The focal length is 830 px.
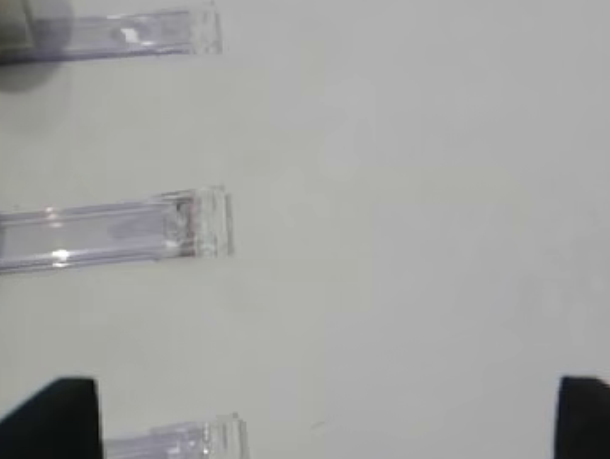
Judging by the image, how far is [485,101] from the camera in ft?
1.507

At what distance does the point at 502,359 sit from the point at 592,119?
16.2 cm

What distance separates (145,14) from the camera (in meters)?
0.514

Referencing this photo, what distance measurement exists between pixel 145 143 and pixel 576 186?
0.225m

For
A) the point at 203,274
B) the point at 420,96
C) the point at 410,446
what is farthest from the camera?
the point at 420,96

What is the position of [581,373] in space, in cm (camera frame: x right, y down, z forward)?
(11.9, 6.2, 35.1)

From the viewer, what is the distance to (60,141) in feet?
1.467

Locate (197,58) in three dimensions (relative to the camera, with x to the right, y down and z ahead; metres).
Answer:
(-0.062, -0.099, 0.488)

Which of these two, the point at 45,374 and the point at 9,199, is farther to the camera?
the point at 9,199

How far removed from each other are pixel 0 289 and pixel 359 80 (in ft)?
0.728

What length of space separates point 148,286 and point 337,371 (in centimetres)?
9.8

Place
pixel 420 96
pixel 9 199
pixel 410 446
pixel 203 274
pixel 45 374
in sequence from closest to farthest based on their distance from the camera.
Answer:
pixel 410 446 < pixel 45 374 < pixel 203 274 < pixel 9 199 < pixel 420 96

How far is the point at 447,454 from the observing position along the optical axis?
33.0 centimetres

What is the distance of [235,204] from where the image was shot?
1.369 ft

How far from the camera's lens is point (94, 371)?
1.177 ft

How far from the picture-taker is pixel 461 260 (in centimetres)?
39.1

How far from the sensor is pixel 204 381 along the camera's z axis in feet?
1.163

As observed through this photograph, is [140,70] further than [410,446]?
Yes

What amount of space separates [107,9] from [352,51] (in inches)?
6.04

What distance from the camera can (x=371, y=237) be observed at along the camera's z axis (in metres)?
0.402

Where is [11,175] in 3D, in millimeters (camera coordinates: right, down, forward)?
(-150, -27, 432)

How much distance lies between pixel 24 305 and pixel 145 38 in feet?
0.629

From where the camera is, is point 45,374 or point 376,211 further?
point 376,211
